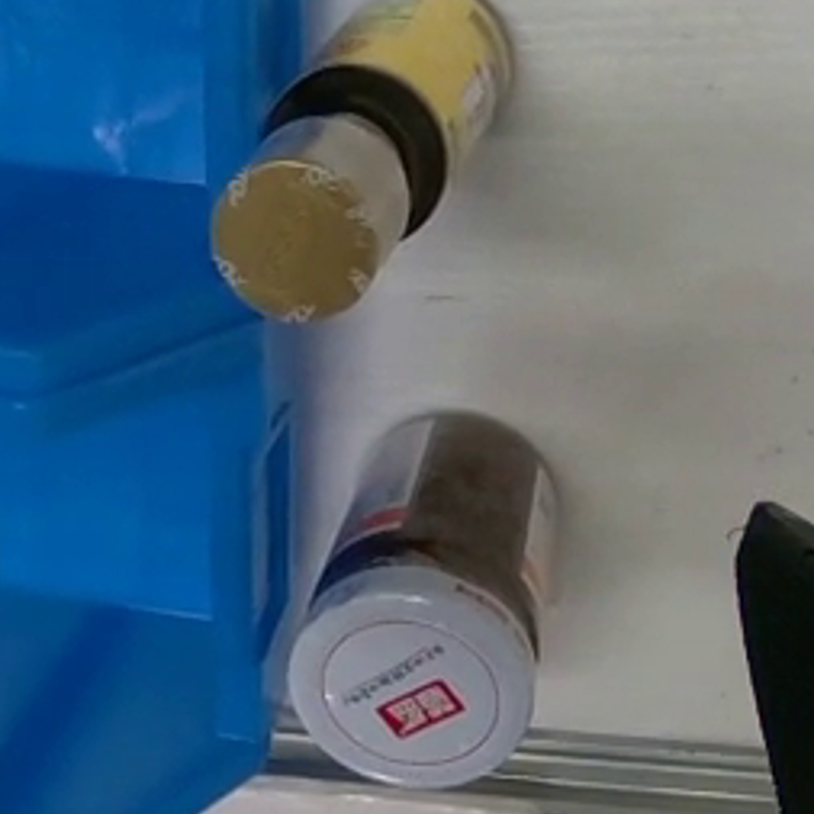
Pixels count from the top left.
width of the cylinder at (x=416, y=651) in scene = 55 mm
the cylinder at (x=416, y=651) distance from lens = 304 mm
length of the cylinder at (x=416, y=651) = 109 mm
